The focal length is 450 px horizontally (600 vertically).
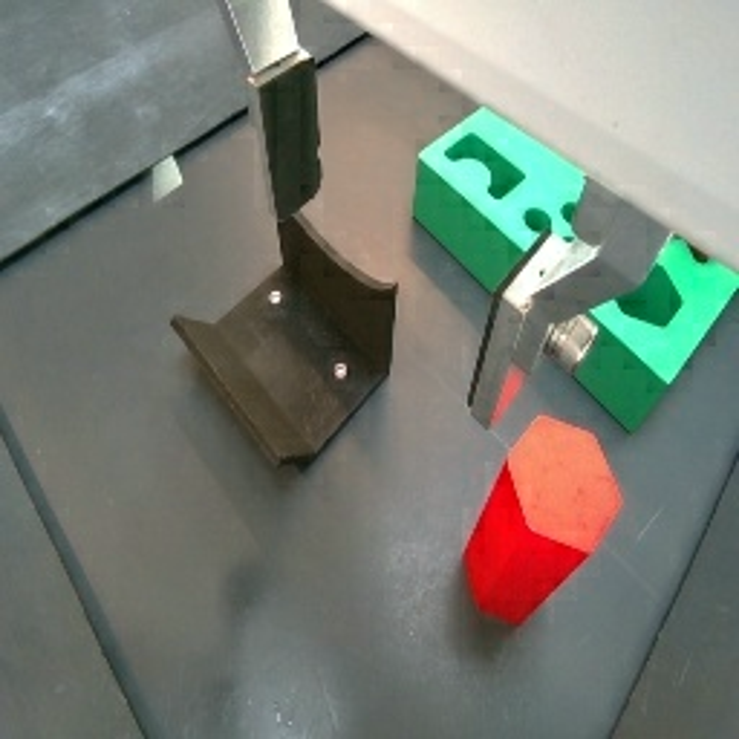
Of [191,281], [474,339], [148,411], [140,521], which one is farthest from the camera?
[191,281]

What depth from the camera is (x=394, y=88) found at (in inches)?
20.33

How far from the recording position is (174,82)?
0.454 meters

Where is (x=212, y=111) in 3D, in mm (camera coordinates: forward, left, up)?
(471, 157, 204)

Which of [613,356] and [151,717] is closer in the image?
[151,717]

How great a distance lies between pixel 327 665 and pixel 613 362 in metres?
0.240

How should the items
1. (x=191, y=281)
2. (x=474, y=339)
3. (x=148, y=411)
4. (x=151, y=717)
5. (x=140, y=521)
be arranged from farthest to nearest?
(x=191, y=281) > (x=474, y=339) > (x=148, y=411) > (x=140, y=521) > (x=151, y=717)

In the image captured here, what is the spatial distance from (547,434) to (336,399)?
0.520 feet

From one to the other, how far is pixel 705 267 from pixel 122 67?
1.707 ft

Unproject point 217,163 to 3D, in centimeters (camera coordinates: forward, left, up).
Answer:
(45.6, 14.6, 15.7)

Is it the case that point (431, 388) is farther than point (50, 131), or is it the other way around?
point (50, 131)

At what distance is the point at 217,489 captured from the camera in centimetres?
30.4

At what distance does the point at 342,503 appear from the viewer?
0.300m

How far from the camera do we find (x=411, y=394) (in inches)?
13.29

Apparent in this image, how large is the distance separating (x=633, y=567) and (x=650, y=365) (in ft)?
0.320

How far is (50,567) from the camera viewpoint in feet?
0.873

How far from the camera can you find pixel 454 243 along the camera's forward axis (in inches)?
15.39

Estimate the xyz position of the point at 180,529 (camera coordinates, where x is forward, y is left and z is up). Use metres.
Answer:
(0.292, 0.118, -0.078)

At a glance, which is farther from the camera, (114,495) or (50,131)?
(50,131)

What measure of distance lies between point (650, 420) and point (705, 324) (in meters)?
0.061

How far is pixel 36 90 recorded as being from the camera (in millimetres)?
398

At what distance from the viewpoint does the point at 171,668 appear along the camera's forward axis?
0.257 m

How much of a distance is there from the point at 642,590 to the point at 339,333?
0.240 metres
